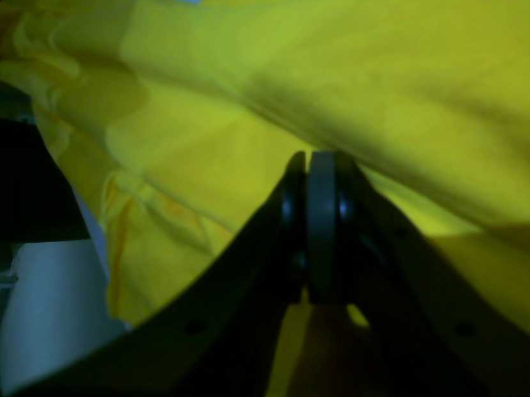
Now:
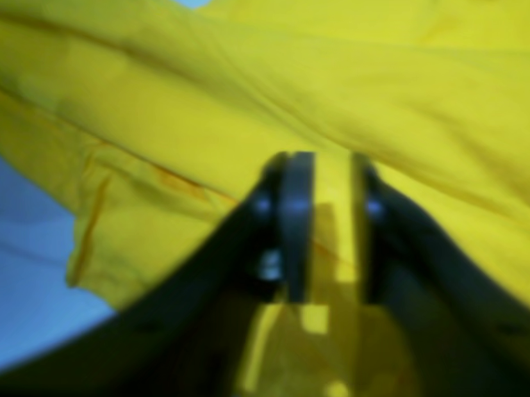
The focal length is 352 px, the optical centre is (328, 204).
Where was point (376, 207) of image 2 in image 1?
on the gripper
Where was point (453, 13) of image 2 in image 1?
out of view
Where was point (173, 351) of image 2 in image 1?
on the gripper
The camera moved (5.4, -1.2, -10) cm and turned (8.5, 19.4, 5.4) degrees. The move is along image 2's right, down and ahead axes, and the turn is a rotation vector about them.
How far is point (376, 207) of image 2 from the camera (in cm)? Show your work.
Same point in image 1: it moves with the camera, so can't triangulate
Depth by eye ~ 9.0 cm
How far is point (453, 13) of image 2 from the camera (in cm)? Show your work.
Same point in image 1: out of view, so can't triangulate
Depth by eye ~ 16.4 cm
